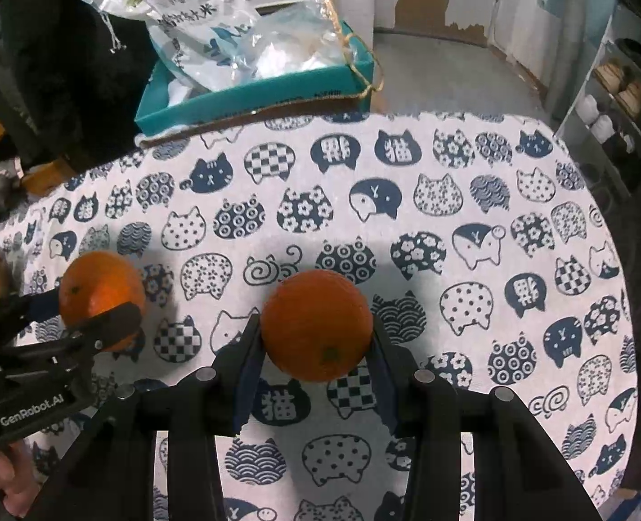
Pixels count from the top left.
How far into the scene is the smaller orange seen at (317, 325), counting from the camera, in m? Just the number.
0.090
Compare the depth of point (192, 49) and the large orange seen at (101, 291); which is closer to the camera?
large orange seen at (101, 291)
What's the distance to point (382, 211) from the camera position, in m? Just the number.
0.198
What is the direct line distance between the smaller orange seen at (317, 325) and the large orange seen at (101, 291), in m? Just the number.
0.129
